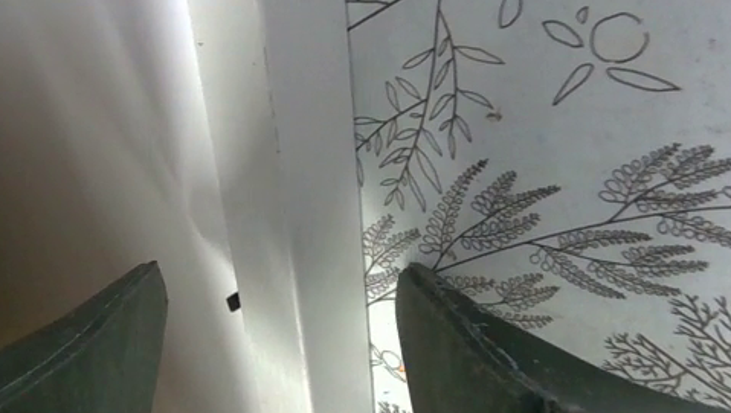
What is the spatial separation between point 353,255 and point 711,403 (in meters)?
0.076

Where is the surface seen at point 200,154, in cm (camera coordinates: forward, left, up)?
(14.8, 3.8, 1.2)

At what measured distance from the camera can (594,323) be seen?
0.132 meters

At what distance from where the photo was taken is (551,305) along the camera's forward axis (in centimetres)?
13.6

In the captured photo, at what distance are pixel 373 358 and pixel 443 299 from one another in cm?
6.3

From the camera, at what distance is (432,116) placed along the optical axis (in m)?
0.131

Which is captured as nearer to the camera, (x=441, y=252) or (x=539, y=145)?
(x=539, y=145)

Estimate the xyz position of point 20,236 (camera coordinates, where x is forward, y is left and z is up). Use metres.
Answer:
(0.230, 0.128, -0.011)

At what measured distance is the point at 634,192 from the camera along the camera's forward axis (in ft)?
0.381

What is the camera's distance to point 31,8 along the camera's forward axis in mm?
162

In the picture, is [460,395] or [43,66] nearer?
[460,395]

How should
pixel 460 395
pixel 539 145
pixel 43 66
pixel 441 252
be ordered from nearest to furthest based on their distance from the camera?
1. pixel 460 395
2. pixel 539 145
3. pixel 441 252
4. pixel 43 66

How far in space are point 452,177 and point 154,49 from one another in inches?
2.75

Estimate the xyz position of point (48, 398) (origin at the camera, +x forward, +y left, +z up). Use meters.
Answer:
(0.074, 0.038, -0.023)

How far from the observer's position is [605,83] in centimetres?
11.0

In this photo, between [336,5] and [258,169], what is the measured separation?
0.117 ft

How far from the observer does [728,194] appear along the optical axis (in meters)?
0.108

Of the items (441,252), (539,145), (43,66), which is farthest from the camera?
(43,66)

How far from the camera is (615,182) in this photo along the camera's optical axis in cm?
11.7

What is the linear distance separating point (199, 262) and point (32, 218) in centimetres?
8.7

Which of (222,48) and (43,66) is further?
(43,66)

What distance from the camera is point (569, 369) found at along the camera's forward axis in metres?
0.090

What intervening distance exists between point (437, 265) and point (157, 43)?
78 millimetres
